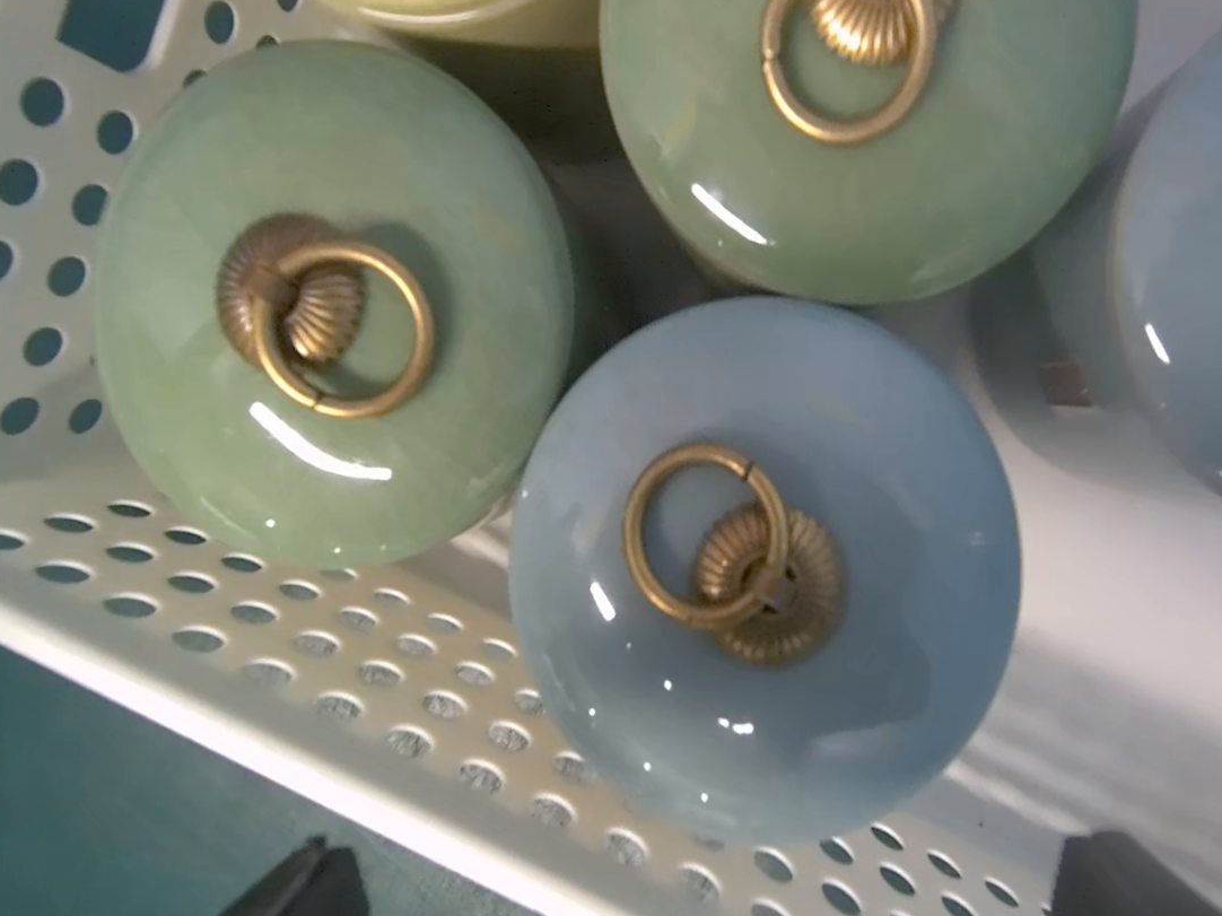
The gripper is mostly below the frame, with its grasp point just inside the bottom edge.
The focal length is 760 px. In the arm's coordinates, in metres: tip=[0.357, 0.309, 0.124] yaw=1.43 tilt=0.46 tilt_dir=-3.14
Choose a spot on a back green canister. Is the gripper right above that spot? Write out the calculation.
Back green canister: at (862, 59)
Going straight down, the gripper lands at: (708, 833)
Gap right in the picture ≈ 0.021 m
Gap up in the picture ≈ 0.104 m
Picture right, in the arm's axes = (cos(yaw), sin(yaw)) = (cos(1.43), sin(1.43)) = (0.140, 0.990)
Picture up, in the arm's axes = (-sin(yaw), cos(yaw)) = (-0.990, 0.140)
Move = gap right × picture right + gap up × picture up = 0.021 × (0.140, 0.990) + 0.104 × (-0.990, 0.140) = (-0.100, 0.035) m
Goal = tip + move = (0.357, 0.309) + (-0.100, 0.035) = (0.257, 0.344) m
Length of the move = √((-0.100)² + 0.035²) = 0.106 m
Lined up (within 0.02 m)? 0.106 ≥ 0.02, so no
